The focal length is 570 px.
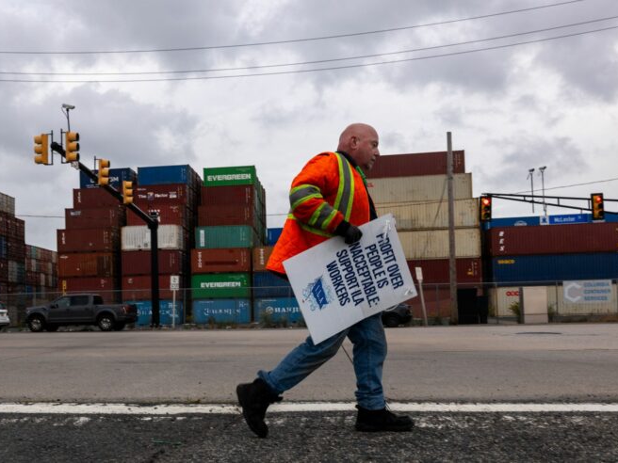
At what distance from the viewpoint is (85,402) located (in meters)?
4.18

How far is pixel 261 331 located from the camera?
683 inches

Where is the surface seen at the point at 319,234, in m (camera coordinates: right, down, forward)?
(0.06, 0.02, 3.19)

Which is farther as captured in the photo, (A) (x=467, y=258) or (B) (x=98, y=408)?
(A) (x=467, y=258)

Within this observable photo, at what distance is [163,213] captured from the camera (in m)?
33.0

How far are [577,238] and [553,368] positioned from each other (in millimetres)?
27274

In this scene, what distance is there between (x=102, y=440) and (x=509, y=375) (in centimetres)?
393

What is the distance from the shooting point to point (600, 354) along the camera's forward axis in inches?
294

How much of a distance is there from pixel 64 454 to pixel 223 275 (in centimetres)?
2846

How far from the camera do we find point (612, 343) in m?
9.34

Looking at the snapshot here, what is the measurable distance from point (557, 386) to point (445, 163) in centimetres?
2955

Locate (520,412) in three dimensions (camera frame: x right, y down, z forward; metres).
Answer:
(1.30, 1.12, 3.49)

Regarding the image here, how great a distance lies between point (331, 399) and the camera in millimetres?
4235

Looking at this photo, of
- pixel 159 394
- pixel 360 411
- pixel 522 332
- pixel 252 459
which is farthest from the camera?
pixel 522 332

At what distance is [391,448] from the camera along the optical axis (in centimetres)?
275

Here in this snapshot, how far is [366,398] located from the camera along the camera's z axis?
3.09 meters

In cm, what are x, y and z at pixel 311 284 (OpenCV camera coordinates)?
(1, 30, 317)

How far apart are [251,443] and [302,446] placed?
274 millimetres

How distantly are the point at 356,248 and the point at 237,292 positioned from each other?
2659 centimetres

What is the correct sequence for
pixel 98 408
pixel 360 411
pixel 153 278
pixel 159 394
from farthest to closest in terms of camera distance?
pixel 153 278
pixel 159 394
pixel 98 408
pixel 360 411

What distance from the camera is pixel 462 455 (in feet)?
8.58

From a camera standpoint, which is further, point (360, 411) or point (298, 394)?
point (298, 394)

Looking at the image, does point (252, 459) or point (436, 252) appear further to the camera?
point (436, 252)
